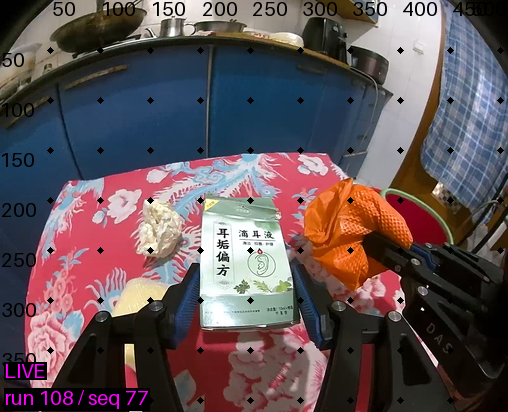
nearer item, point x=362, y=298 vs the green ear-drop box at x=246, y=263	The green ear-drop box at x=246, y=263.
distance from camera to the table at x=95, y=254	186 millimeters.
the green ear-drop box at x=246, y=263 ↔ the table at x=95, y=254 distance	203 millimeters.
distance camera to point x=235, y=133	571 millimeters.
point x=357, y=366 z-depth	42 millimeters.
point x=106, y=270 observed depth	175 millimeters.
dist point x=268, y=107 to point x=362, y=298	592 millimeters.
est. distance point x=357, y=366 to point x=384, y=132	1503 millimeters.
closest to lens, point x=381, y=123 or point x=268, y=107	Point x=268, y=107.
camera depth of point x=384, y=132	1044 millimeters.
